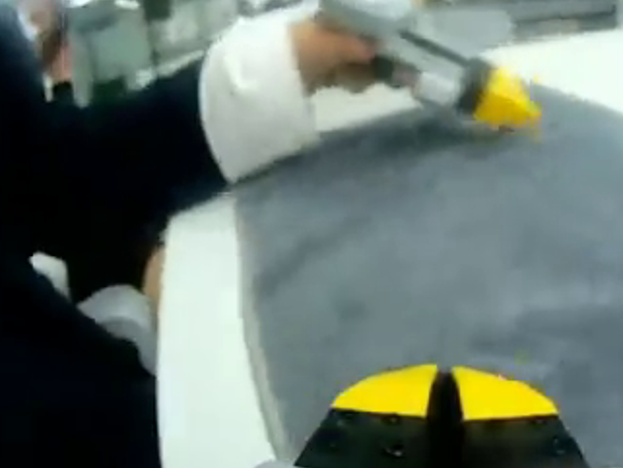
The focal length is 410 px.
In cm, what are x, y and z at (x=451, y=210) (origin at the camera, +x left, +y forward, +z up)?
(-8.5, 24.2, 1.4)

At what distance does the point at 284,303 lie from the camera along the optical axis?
8.45 inches

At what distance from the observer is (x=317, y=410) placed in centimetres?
15.3

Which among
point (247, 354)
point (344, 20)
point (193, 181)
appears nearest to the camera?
point (247, 354)

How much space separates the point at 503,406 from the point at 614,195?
0.195 metres

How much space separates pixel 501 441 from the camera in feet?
0.230

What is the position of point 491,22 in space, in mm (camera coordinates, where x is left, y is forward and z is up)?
(-875, 1745, 1081)

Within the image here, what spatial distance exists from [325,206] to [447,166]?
98 mm

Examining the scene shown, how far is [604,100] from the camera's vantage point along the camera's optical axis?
13.16 inches

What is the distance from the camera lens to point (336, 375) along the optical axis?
16.5cm

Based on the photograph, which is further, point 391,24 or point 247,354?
point 391,24

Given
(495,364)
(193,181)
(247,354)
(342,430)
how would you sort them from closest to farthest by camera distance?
(342,430) < (495,364) < (247,354) < (193,181)

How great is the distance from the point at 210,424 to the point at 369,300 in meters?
0.097

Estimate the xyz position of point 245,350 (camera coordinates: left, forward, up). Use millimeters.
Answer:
(34, 195, -56)

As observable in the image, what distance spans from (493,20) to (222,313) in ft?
6.903

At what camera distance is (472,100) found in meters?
0.270

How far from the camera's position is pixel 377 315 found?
0.616 feet

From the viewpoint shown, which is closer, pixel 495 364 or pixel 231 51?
pixel 495 364

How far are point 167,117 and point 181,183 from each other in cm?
5.7

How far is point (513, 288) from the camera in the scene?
6.83 inches

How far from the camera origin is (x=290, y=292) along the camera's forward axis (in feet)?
0.727

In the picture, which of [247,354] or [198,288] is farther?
[198,288]

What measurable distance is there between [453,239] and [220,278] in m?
0.142
